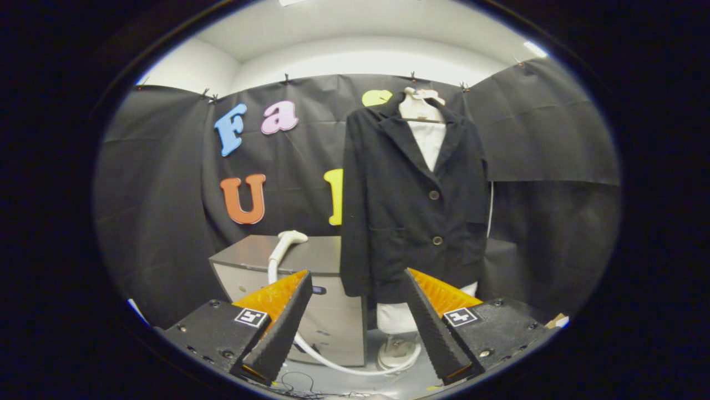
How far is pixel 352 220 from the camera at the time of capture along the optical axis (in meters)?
0.407

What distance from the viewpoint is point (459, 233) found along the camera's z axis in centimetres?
41.3

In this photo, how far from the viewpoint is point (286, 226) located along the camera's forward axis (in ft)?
2.892

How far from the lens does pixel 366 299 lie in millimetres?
465

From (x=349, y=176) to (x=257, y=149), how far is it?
0.698 meters

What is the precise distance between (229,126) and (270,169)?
0.463 meters

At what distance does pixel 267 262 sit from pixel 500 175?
114.7 centimetres

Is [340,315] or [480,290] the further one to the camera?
[480,290]

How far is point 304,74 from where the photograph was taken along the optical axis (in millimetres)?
781

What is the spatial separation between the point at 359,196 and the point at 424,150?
0.219 meters

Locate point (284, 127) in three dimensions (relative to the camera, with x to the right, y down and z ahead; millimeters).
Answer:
(-398, -452, 808)

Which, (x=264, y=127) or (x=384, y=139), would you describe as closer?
(x=384, y=139)

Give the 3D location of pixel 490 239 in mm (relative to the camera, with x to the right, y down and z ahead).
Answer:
(840, 278, 901)

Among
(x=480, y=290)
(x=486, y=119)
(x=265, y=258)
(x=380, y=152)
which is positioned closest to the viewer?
(x=380, y=152)

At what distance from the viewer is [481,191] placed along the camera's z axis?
0.421 m

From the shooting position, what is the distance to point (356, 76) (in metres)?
0.818

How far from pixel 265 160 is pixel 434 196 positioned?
82.9cm

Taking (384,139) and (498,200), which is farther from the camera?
(498,200)

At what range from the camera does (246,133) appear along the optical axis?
0.783 m

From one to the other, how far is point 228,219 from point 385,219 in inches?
36.67

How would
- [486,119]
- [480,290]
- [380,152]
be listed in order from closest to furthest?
[380,152], [486,119], [480,290]

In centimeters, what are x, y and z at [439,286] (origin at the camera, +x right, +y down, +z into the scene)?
(5.7, 7.0, 10.6)

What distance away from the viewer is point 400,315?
407mm
